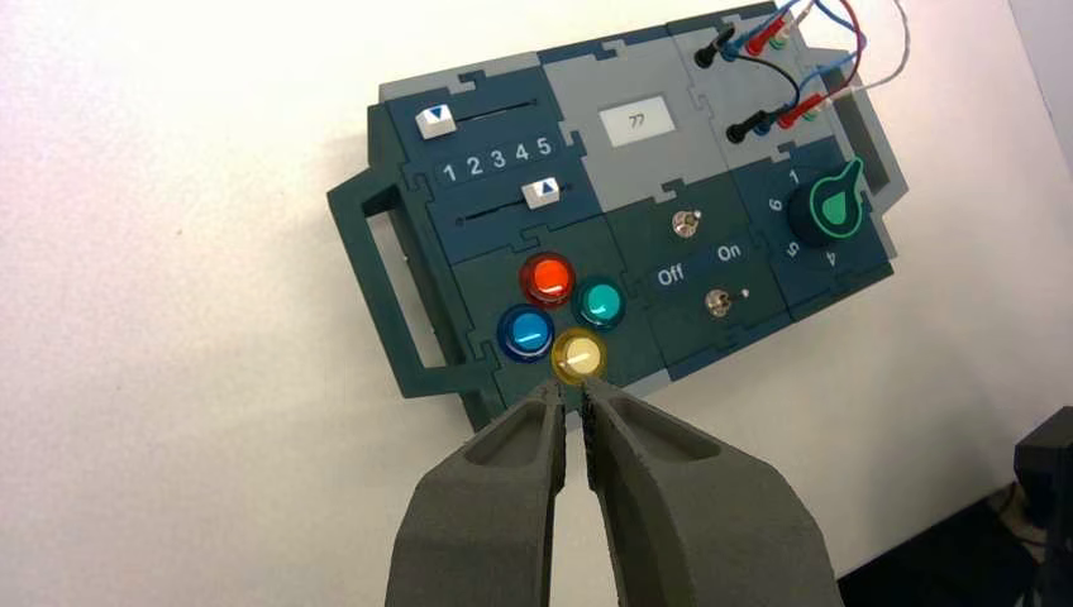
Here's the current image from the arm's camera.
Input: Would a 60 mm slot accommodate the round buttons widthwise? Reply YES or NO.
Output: YES
